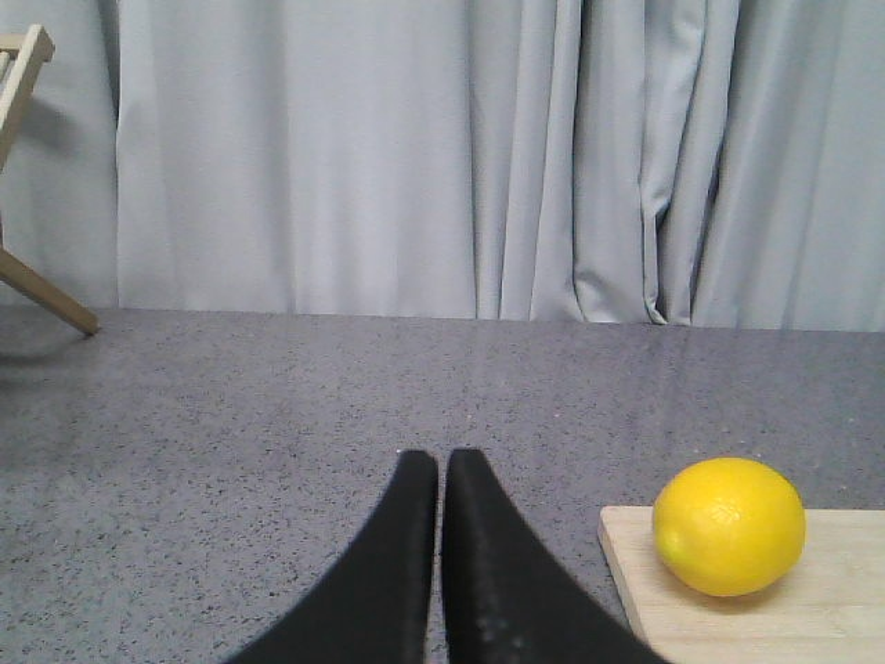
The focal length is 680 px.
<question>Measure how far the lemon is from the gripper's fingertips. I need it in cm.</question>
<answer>26.9</answer>
